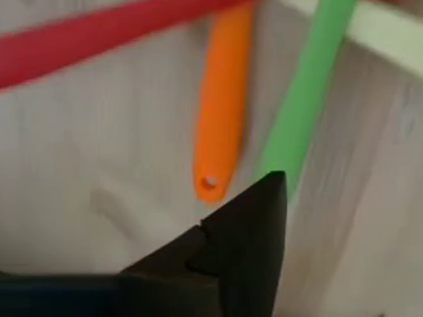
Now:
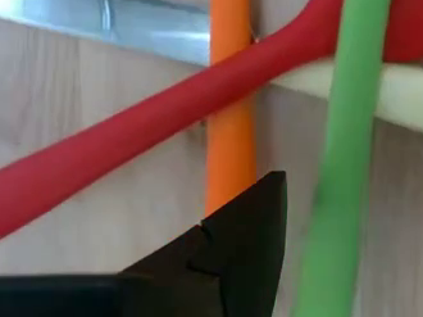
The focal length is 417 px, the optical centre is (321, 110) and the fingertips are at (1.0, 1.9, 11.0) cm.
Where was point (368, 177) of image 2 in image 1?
[330, 83]
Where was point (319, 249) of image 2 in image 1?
[283, 126]
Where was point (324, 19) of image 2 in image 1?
out of view
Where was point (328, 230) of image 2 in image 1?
[293, 114]
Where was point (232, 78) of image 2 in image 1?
out of view
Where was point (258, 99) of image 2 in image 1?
[256, 4]
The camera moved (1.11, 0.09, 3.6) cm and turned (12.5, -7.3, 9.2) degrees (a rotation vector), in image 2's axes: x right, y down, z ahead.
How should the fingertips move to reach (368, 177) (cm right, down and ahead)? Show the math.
Same point in image 1: (330, 83)
Lens distortion: small
With the camera's turn undone = (330, 83) rotated by (-12.5, 7.3, -9.2) degrees = (387, 169)
Parallax in x = 387 − 368 = 19 px
Pixels from centre = 387 − 321 = 66 px
Depth = (focal length × move right − pixels from centre × move ahead) / parallax = (417 × 1.11 − 66 × 3.6) / 19 = (462.87 − 237.6) / 19 = 225.27 / 19 = 11.9 cm
Right of the camera = (x − centre x) × depth / focal length = (368 − 321) × 11.9 / 417 = 1.3 cm
Down from the camera = (y − centre y) × depth / focal length = (177 − 110) × 11.9 / 417 = 1.9 cm
From the fingertips = (right, down, depth) − fingertips = (1.3, 1.9, 11.9) − (1.0, 1.9, 11.0) = (0.3, 0.0, 0.9) cm
Would the fingertips close on that exact spot? maybe
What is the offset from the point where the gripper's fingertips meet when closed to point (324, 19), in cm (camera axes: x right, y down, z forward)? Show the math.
Same point in image 1: out of view, so can't triangulate
Depth ≈ 10.6 cm
Right of the camera = (x − centre x) × depth / focal length = (324 − 321) × 10.6 / 417 = 0.1 cm
Down from the camera = (y − centre y) × depth / focal length = (19 − 110) × 10.6 / 417 = -2.3 cm
From the fingertips = (right, down, depth) − fingertips = (0.1, -2.3, 10.6) − (1.0, 1.9, 11.0) = (-0.9, -4.2, -0.4) cm
Would the fingertips close on that exact spot? no
